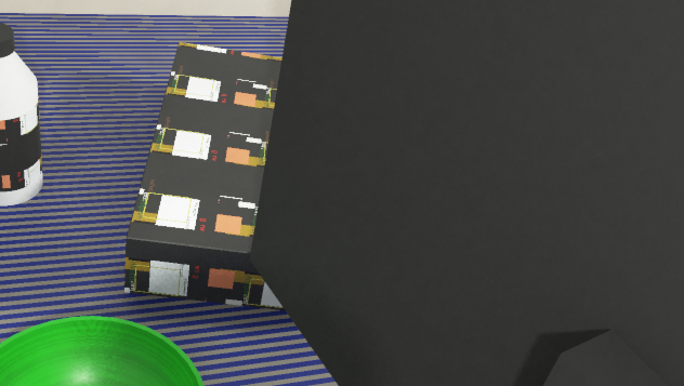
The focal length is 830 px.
Where along the depth axis is point [339, 85], counting from the camera? (in cm) Round it.
=> Approximately 39 cm
quick check: point [28, 374] or point [171, 288] closer to cam?
=> Point [28, 374]
Judge whether point [257, 43] lies more than 200 cm away from the camera.
=> No
Depth of point [644, 354] from the viewer? (in cm) Round it.
=> Approximately 28 cm
How far off is point [157, 156] from point [644, 354]? (in cm) Round it.
=> Approximately 47 cm
